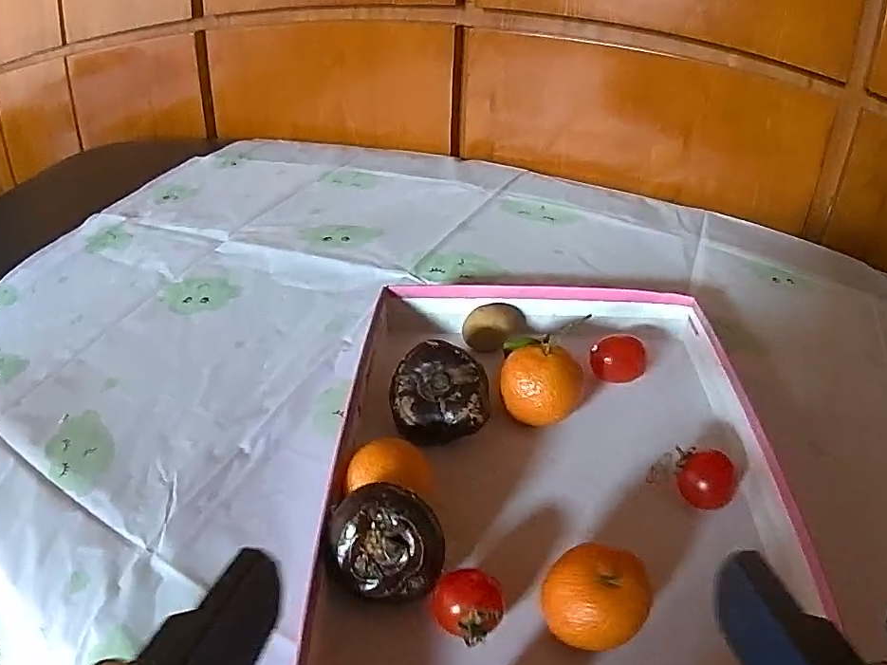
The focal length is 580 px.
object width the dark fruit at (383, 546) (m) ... 0.043
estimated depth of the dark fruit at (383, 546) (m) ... 0.195
